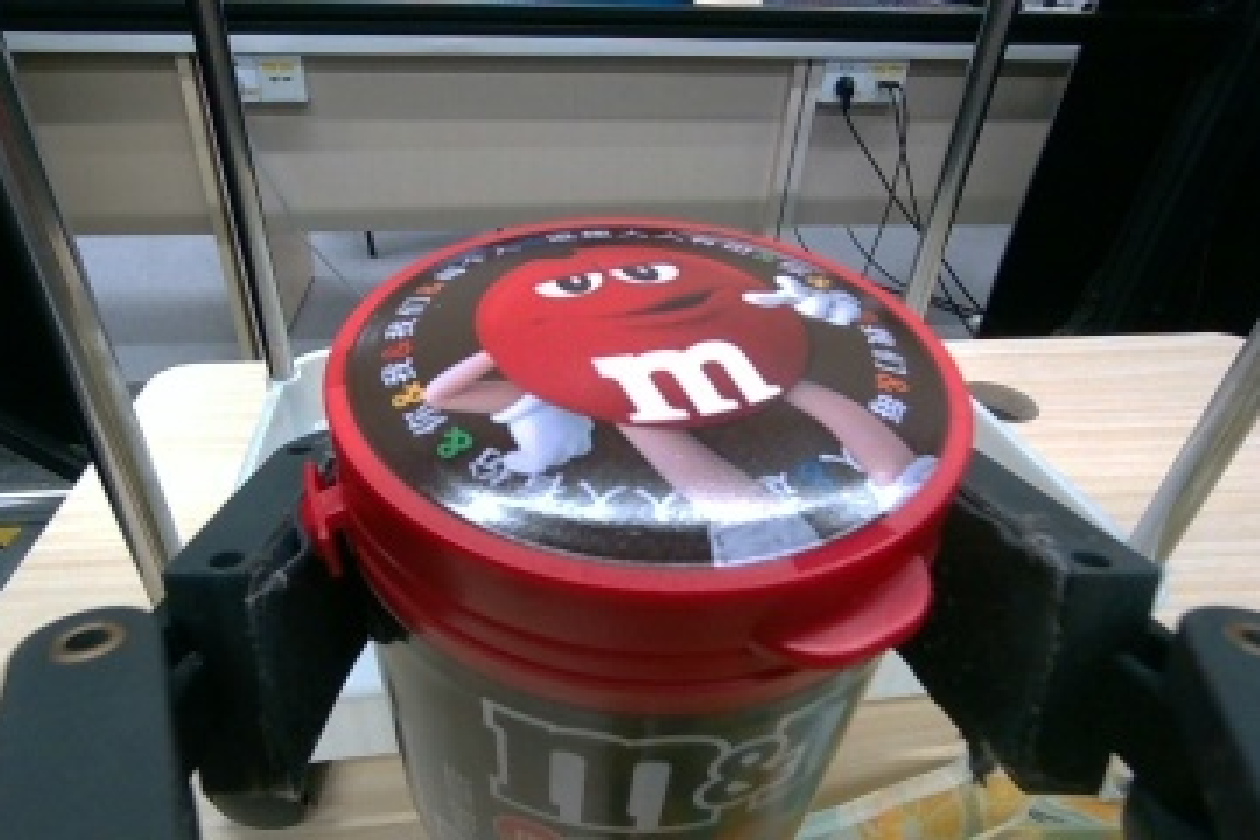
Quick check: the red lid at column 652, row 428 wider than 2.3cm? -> yes
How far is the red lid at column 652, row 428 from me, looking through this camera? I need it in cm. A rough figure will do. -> 7cm
